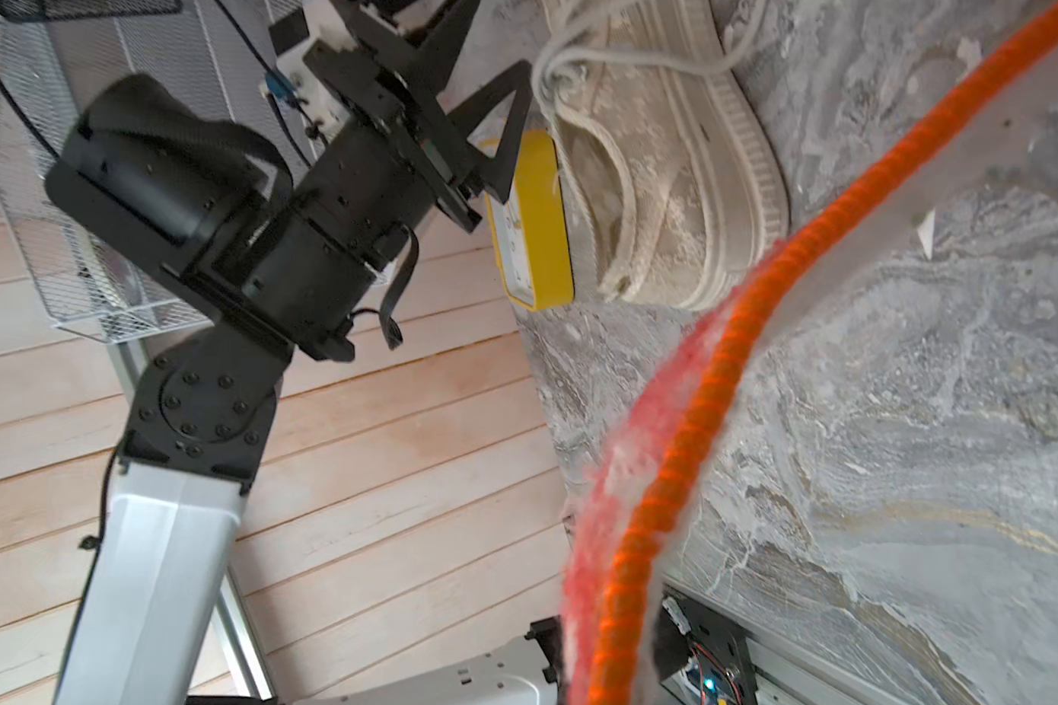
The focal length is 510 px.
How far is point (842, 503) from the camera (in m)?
0.274
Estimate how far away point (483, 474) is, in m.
0.733
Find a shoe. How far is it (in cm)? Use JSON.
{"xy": [668, 166], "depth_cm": 23.7}
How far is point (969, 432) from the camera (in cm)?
20.3
